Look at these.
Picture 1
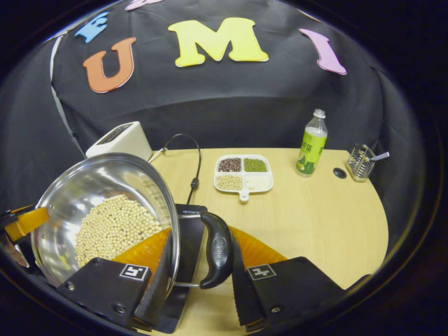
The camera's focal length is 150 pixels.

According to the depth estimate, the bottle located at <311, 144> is 338 mm from the camera.
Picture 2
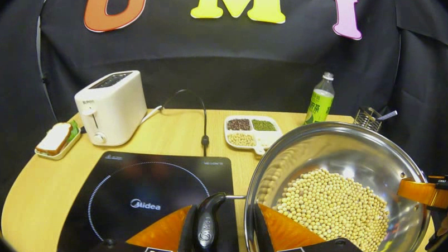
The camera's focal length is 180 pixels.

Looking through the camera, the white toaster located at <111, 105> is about 335 mm away.
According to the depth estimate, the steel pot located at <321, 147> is 206 mm from the camera.
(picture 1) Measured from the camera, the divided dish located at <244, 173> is 414 mm away.
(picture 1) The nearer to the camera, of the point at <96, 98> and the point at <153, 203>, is the point at <153, 203>.
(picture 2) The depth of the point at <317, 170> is 213 mm.
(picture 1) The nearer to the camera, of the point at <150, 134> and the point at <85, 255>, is the point at <85, 255>.
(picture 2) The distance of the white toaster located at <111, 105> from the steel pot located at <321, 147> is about 405 mm.
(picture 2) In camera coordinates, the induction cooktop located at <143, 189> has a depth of 236 mm.
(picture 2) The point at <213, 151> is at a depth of 392 mm.
